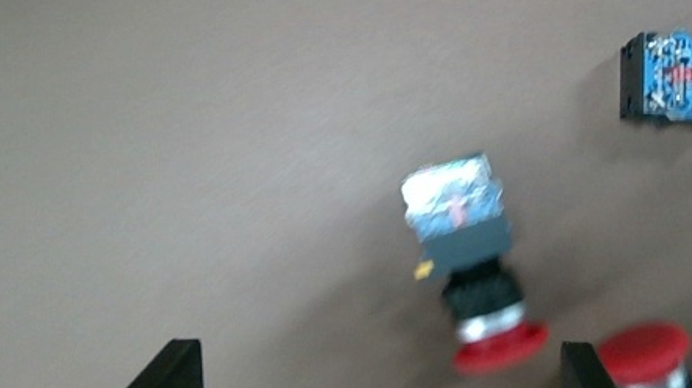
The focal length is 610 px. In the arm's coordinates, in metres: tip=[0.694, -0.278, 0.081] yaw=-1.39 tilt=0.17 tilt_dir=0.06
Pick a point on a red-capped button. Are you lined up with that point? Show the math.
Red-capped button: at (641, 354)
Where the gripper would land: (393, 291)
Gap right in the picture ≈ 0.096 m
Gap up in the picture ≈ -0.023 m
Picture right, in the arm's axes = (cos(yaw), sin(yaw)) = (cos(-1.39), sin(-1.39)) = (0.180, -0.984)
Picture up, in the arm's axes = (-sin(yaw), cos(yaw)) = (0.984, 0.180)
Move = gap right × picture right + gap up × picture up = 0.096 × (0.180, -0.984) + (-0.023) × (0.984, 0.180) = (-0.005, -0.099) m
Target = tip + move = (0.694, -0.278) + (-0.005, -0.099) = (0.689, -0.377) m
Length of the move = √((-0.005)² + (-0.099)²) = 0.099 m
Lined up (within 0.02 m)? 0.099 ≥ 0.02, so no
